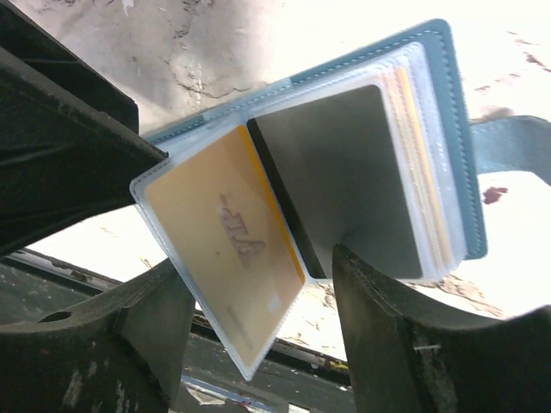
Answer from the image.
[INFO] the dark grey card seen at (344, 181) z-depth (centimetres): 13.2
[INFO] the yellow-orange card seen at (224, 249) depth (from camera) (centimetres): 12.4
[INFO] less depth (pixel (263, 194) vs pixel (309, 113)): pixel (309, 113)
[INFO] pixel (525, 40) distance to camera (centimetres): 11.1
[INFO] pixel (161, 27) camera depth (centimetres): 13.8
